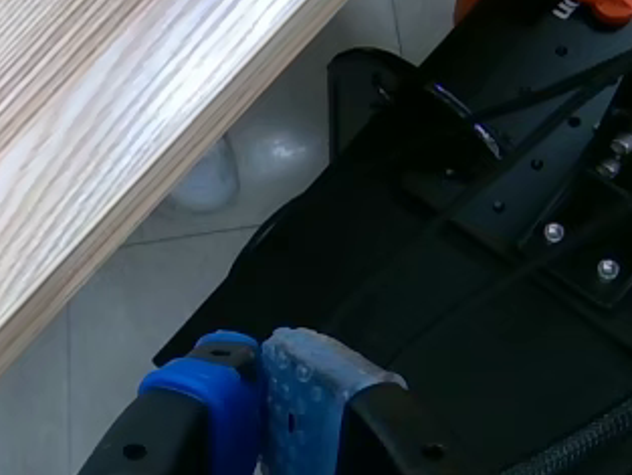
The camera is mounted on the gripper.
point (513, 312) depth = 41 centimeters.
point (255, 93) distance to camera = 22 centimeters.
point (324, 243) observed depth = 43 centimeters.
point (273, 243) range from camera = 44 centimeters.
